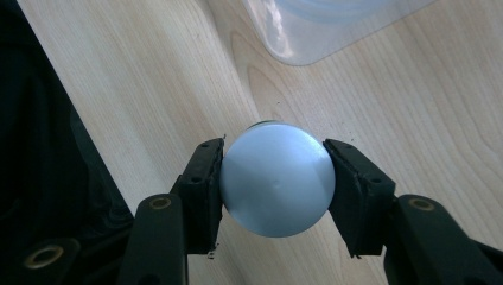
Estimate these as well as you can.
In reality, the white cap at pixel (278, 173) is 3.6 cm wide.
